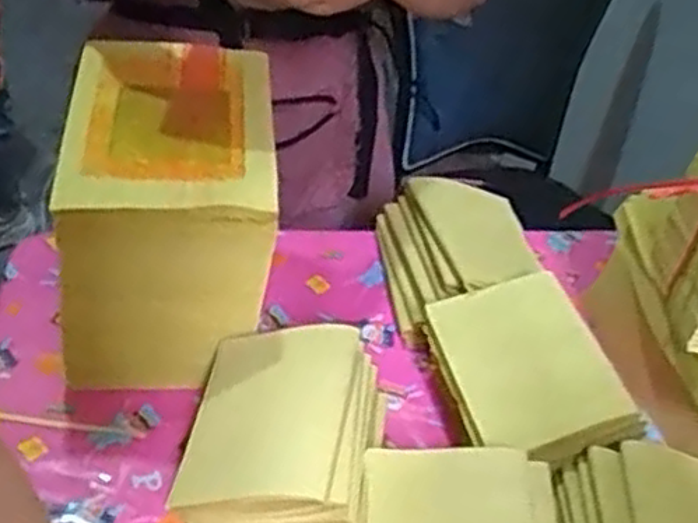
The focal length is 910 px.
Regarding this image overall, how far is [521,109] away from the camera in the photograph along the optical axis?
155.6 centimetres

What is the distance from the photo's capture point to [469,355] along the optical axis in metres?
0.747

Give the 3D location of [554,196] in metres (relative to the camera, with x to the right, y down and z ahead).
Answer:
(0.371, -0.118, 1.660)

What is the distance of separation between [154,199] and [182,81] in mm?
170

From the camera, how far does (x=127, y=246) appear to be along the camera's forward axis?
0.671 meters

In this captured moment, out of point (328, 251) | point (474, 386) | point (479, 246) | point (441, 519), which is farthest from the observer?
point (328, 251)

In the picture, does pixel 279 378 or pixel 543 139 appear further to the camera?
pixel 543 139

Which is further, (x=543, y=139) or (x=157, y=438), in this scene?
(x=543, y=139)

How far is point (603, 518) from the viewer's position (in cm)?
64.5

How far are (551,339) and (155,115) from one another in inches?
14.58

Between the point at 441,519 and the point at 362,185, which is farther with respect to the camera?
the point at 362,185

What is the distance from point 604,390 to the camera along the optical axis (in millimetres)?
695

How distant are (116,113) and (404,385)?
0.340 meters

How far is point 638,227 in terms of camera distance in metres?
0.837

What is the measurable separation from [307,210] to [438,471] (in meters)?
0.549

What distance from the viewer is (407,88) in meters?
1.351

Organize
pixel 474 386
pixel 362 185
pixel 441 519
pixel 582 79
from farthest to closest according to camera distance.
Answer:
pixel 582 79 → pixel 362 185 → pixel 474 386 → pixel 441 519

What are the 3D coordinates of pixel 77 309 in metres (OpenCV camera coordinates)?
(-0.214, 0.038, 0.709)

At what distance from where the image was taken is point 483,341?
2.478 ft

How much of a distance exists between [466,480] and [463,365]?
0.129 meters

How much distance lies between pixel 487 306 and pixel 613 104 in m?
0.808

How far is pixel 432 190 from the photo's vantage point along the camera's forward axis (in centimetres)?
87.9

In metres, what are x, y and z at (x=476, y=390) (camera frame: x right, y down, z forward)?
(0.100, 0.102, 0.720)
